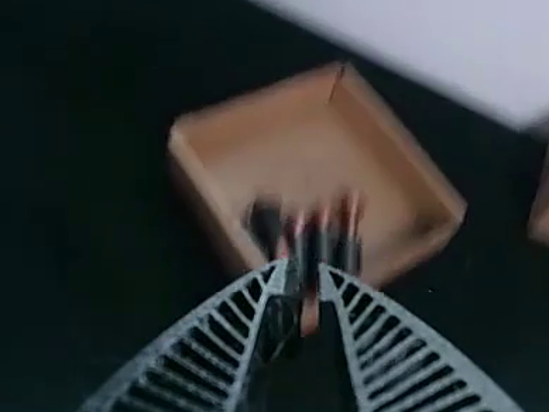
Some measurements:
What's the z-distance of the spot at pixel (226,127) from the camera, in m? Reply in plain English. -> The camera is separated from the spot at pixel (226,127) by 0.485 metres.
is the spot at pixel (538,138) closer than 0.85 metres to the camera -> yes
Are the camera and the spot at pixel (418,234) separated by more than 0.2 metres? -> yes
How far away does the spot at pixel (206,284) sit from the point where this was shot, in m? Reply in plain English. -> Measured from the camera, the spot at pixel (206,284) is 0.427 metres away.
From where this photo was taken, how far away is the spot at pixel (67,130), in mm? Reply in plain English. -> The z-distance from the camera to the spot at pixel (67,130) is 489 millimetres.
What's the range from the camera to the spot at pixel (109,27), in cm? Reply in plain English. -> The depth of the spot at pixel (109,27) is 56.5 centimetres.
